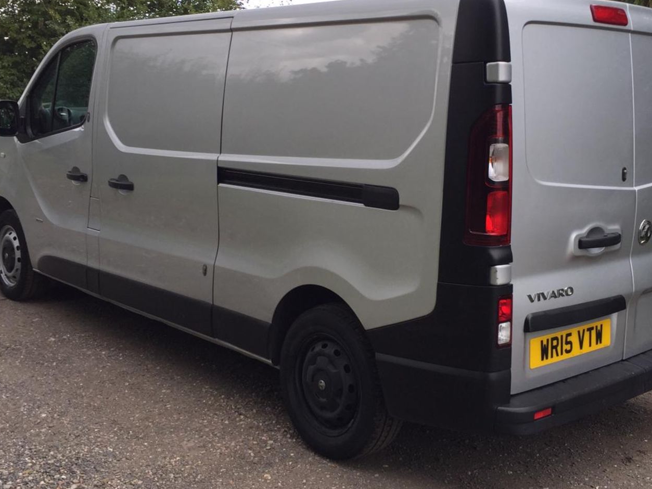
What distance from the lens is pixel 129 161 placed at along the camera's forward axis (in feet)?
16.9

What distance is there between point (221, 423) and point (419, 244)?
1.69 m

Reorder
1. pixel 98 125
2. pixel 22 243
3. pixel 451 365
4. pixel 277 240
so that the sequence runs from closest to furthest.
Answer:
1. pixel 451 365
2. pixel 277 240
3. pixel 98 125
4. pixel 22 243

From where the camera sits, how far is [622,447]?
408 centimetres

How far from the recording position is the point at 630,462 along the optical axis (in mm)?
3905

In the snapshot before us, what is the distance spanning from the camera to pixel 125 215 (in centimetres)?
525

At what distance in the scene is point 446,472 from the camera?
3.85m

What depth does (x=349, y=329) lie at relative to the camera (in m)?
3.73

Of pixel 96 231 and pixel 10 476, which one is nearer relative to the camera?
pixel 10 476

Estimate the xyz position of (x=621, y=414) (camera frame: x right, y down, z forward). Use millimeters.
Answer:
(1657, 954, 4503)

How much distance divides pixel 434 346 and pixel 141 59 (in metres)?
2.82

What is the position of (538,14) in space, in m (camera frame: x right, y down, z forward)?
(0.87, -0.94, 3.26)

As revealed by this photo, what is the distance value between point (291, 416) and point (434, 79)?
1866mm

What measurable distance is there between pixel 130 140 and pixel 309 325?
1945 millimetres

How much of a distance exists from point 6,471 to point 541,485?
2.43 meters

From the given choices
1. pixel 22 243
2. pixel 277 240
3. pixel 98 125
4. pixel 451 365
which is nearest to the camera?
pixel 451 365

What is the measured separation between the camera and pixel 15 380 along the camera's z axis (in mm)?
5000

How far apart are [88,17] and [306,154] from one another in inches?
891

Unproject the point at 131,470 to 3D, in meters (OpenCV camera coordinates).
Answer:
(-0.89, 1.03, 3.84)

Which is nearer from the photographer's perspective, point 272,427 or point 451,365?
point 451,365

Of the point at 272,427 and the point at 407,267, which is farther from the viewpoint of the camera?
the point at 272,427

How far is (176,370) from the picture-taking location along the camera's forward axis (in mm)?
5238

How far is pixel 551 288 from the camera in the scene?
337cm
